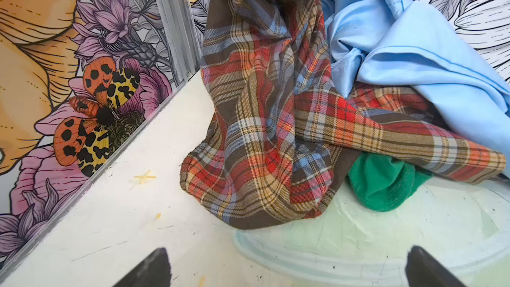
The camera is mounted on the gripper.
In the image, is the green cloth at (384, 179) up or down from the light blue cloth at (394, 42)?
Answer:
Down
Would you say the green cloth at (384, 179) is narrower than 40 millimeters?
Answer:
No
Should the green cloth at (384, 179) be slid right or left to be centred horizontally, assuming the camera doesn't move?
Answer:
Left
